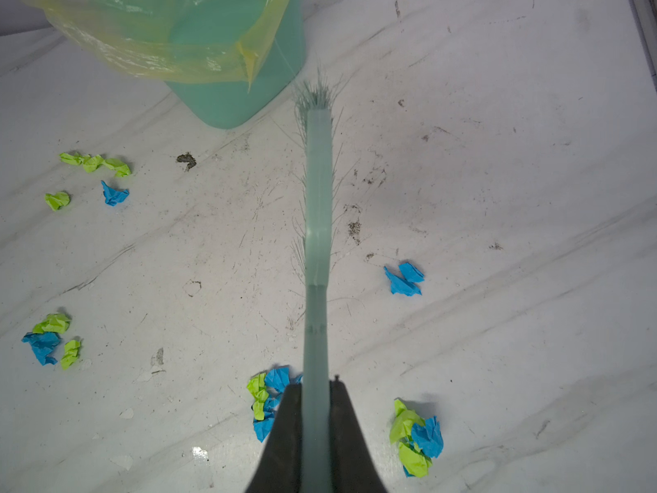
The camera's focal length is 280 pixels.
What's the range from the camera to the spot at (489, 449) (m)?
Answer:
0.284 m
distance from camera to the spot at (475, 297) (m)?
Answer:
0.311 m
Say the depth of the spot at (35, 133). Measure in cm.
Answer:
41.9 cm
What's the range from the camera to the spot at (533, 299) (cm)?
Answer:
30.6 cm
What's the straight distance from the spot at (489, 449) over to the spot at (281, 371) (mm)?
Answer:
217 mm
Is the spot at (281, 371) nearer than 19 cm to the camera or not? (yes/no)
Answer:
no
